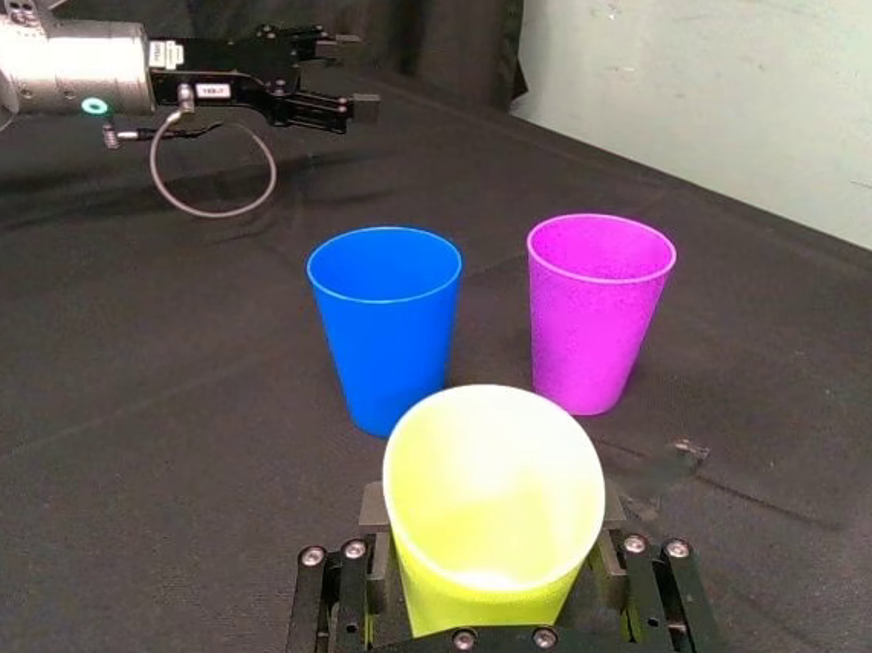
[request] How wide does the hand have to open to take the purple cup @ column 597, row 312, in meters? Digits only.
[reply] 0.053
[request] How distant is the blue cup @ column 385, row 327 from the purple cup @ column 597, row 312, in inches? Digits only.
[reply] 3.4
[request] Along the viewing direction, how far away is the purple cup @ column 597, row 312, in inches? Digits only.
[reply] 9.7
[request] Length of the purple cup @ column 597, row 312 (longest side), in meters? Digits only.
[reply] 0.096
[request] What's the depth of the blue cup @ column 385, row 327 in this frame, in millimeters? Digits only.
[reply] 230
